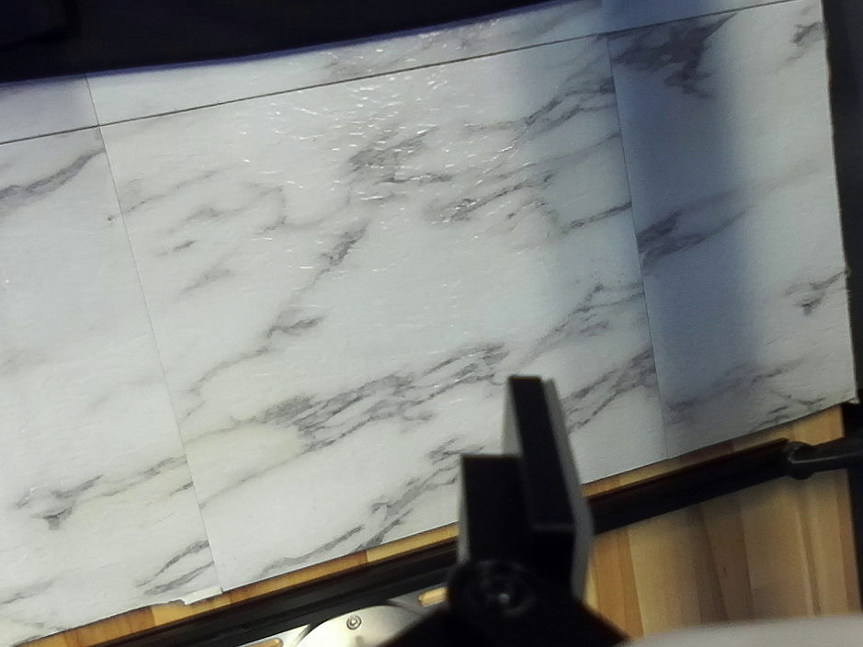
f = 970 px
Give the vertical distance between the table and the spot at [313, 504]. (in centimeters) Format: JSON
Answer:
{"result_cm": 0.0}
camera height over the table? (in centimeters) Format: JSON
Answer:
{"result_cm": 56.2}
